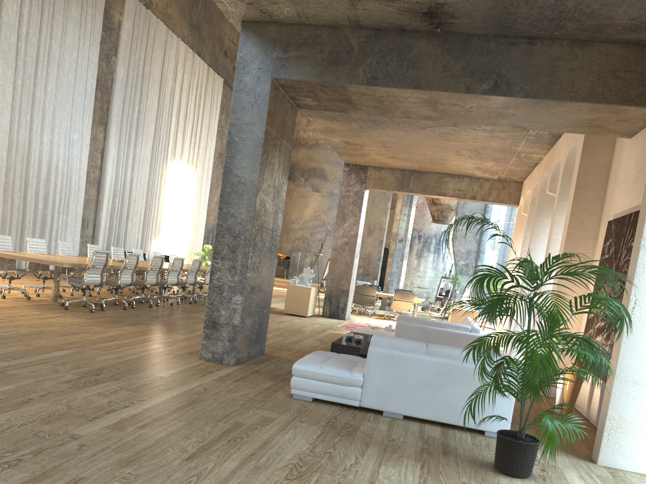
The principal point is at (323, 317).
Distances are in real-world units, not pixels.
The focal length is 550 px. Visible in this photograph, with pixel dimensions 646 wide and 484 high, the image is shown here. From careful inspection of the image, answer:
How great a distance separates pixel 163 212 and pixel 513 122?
1686cm

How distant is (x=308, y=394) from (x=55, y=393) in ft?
7.15

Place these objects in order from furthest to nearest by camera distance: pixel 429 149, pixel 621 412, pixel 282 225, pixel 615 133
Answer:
pixel 282 225, pixel 429 149, pixel 615 133, pixel 621 412

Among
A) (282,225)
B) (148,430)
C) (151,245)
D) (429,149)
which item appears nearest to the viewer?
(148,430)

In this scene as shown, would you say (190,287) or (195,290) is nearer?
(195,290)

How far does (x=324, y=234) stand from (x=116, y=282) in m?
18.3

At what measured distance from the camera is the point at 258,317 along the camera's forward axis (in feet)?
23.0

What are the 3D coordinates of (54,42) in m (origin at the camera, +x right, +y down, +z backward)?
(-6.90, -7.06, -14.26)

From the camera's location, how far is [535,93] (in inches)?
220

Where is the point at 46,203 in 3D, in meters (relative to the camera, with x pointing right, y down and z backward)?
(-7.40, -3.03, -14.86)

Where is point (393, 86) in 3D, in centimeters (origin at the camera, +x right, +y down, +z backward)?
(75, -244, -587)

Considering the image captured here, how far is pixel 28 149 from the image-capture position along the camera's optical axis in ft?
46.0

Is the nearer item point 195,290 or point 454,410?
point 454,410

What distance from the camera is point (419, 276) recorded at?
1051 inches

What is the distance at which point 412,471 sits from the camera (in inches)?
149

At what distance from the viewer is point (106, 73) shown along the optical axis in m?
16.7

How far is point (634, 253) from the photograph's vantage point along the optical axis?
14.8 feet

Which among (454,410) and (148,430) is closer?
(148,430)

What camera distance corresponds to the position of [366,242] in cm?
2066

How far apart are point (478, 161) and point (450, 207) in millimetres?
6384

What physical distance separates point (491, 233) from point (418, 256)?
18363 mm

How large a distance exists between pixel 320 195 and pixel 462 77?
72.5 ft

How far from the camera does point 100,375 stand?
5.13 meters
